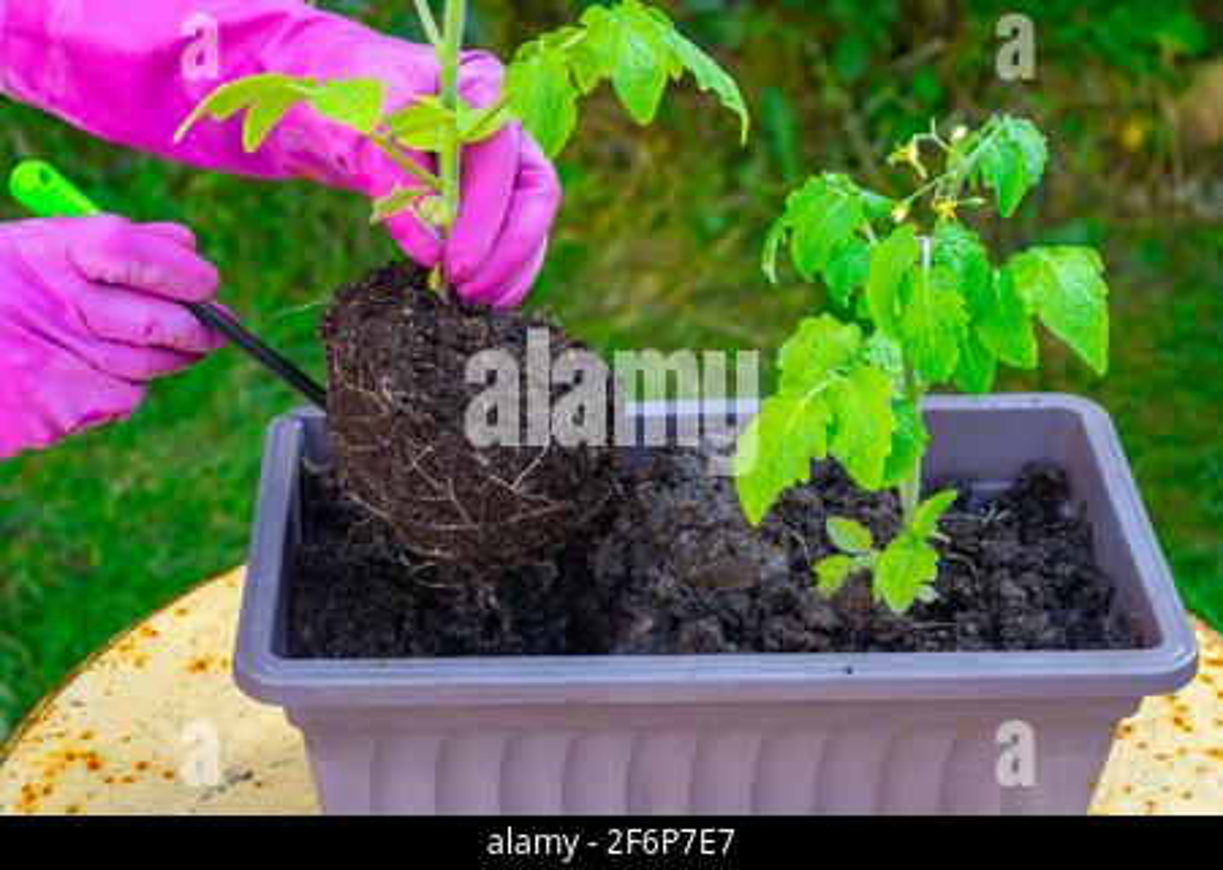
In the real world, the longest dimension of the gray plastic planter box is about 0.40 m.
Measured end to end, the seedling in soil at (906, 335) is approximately 0.21 m.
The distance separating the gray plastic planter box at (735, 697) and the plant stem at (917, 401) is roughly 0.16 m.
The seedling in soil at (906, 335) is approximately 0.14 m in width.
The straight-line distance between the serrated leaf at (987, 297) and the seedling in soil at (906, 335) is 0.04 m.
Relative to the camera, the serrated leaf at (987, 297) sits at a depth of 1.29 m.
